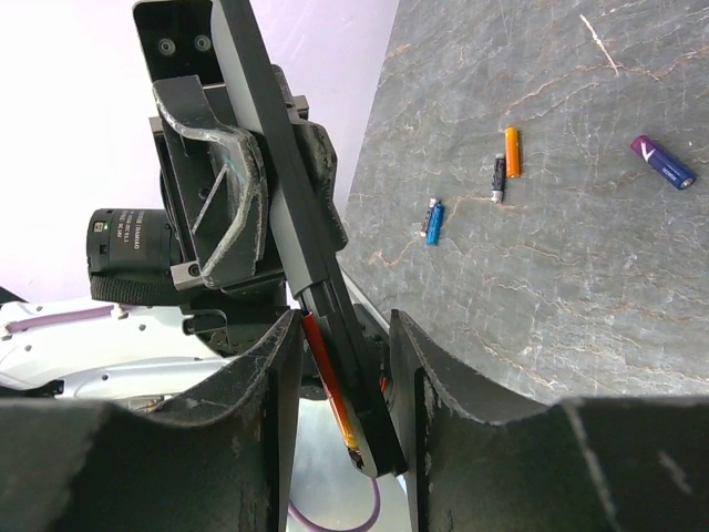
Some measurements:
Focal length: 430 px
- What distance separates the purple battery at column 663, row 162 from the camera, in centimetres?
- 25.0 cm
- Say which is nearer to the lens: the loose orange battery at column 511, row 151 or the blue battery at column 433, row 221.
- the loose orange battery
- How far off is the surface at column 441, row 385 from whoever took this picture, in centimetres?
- 8.4 cm
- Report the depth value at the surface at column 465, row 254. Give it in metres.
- 0.416 m
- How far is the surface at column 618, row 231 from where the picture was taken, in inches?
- 11.0 in
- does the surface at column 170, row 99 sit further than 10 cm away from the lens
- yep
